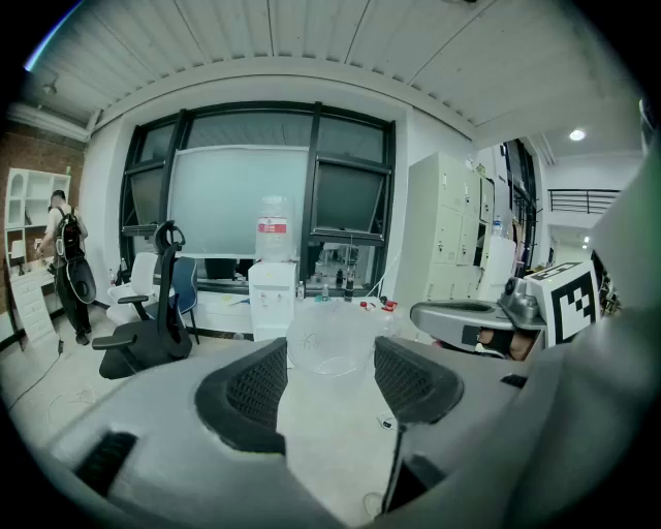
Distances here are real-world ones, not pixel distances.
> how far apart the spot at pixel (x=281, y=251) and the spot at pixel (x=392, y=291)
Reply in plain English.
The vector from the spot at pixel (x=281, y=251) to the spot at pixel (x=392, y=291) has a length of 3.9 feet.
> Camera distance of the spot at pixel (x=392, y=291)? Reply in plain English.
The spot at pixel (x=392, y=291) has a depth from the camera of 5.1 feet.
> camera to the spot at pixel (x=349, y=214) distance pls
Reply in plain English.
Looking through the camera, the spot at pixel (x=349, y=214) is about 5.6 feet away.
